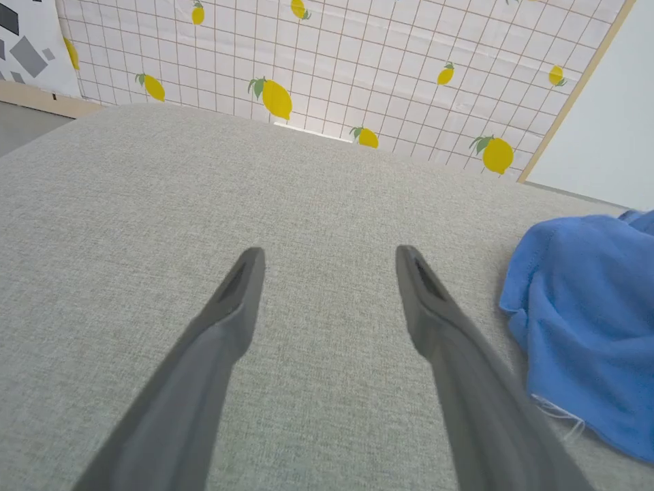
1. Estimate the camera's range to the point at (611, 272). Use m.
0.183 m
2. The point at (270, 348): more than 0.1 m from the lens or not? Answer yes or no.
yes
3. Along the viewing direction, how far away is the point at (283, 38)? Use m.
0.741 m
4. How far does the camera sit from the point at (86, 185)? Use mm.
237 mm
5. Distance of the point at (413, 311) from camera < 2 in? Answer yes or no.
no
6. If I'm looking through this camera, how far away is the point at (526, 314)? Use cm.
19.3 cm
